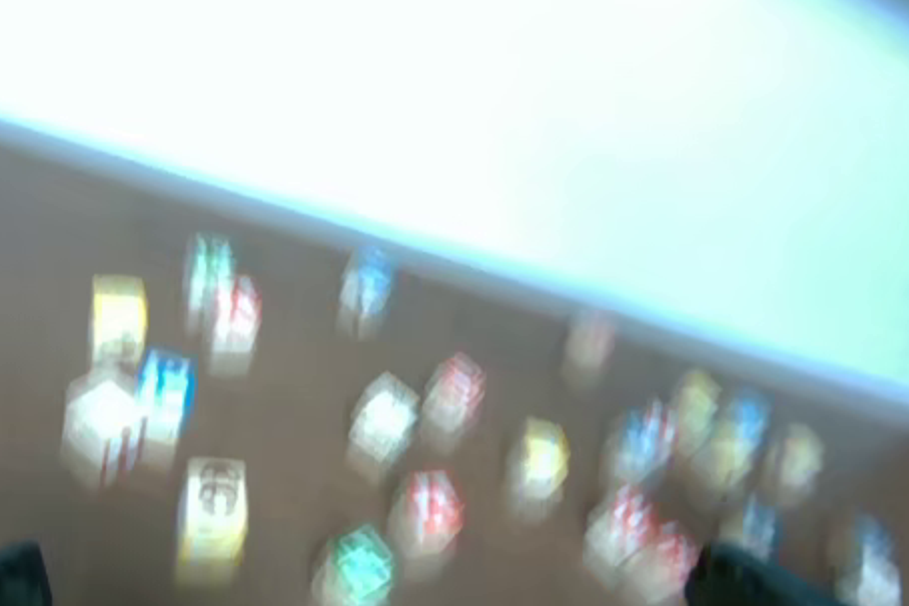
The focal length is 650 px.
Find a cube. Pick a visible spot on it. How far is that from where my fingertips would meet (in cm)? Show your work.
Where the fingertips would meet: pixel (356, 580), depth ≈ 9.5 cm
Cube: pixel (121, 319), depth ≈ 39.3 cm
Ahead = object depth − fingertip depth = 39.3 − 9.5 = 29.8 cm
Right of the fingertips ≈ -14.5 cm
Down from the fingertips ≈ -5.3 cm
Straight-line distance = √(ahead² + right² + down²) = √(29.8² + (-14.5)² + (-5.3)²) = 33.6 cm
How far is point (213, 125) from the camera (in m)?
0.575
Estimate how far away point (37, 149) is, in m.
0.545
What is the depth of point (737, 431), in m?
0.597
